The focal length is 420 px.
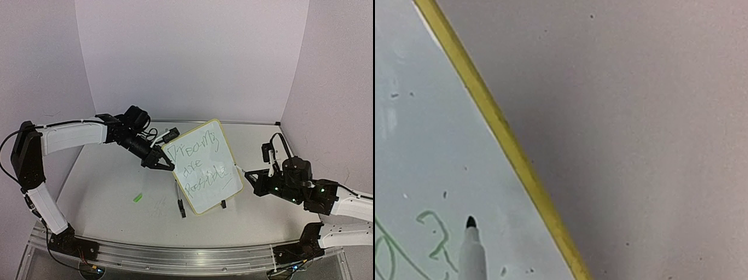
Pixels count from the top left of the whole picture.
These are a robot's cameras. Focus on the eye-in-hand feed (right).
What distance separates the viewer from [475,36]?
0.529m

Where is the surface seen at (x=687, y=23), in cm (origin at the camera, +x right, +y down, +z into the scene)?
(15.1, -13.7, 46.7)

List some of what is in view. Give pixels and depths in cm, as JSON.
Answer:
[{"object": "whiteboard", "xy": [403, 88], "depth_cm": 15.4}]

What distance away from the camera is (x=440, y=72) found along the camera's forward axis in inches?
5.94

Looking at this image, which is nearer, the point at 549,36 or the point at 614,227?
the point at 614,227

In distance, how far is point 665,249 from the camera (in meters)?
0.296

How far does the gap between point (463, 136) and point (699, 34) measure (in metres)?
0.373

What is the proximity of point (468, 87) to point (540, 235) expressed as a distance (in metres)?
0.067

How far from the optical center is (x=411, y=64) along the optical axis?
0.151 meters

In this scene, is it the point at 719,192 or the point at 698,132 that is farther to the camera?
the point at 698,132

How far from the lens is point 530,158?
37.5 cm

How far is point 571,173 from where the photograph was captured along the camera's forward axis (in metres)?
0.357

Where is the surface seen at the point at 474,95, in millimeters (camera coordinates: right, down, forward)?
(-32, -17, 153)

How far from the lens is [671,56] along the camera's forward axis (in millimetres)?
433

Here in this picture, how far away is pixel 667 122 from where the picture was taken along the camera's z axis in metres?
0.374

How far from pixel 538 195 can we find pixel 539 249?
0.083 feet

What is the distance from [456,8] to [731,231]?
0.492 metres

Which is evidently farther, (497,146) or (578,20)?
(578,20)
